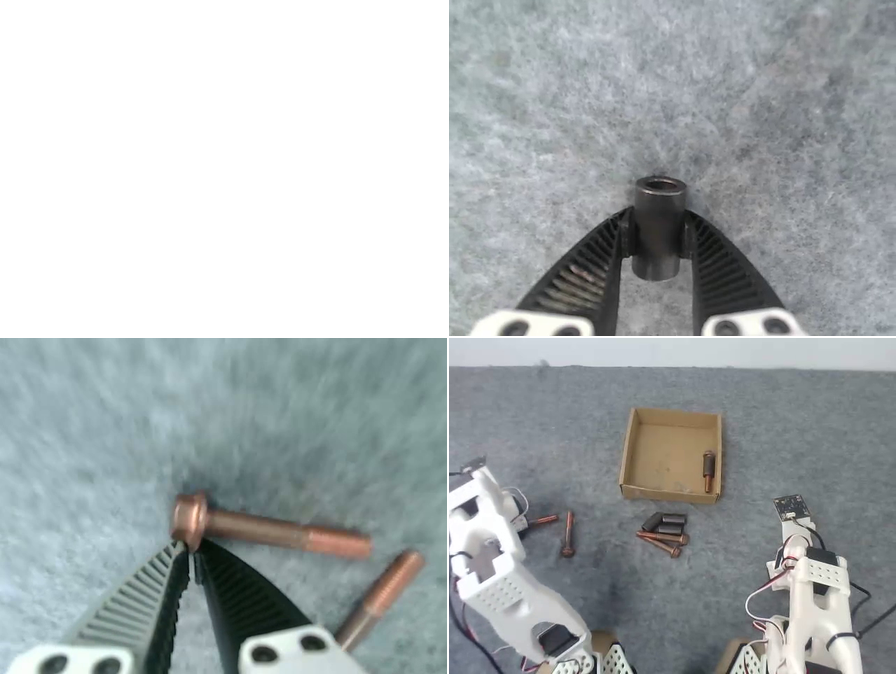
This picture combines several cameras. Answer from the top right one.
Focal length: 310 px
- From where the camera is, is the dark sleeve at (659, 224) the more distant one compared to pixel (723, 313)?
A) No B) Yes
- B)
- Could you estimate how far pixel (792, 51) is from the camera?
A) 0.105 m B) 0.042 m C) 0.165 m D) 0.067 m
- A)
- Estimate depth: pixel (621, 186).
A) 0.116 m B) 0.064 m
- A)
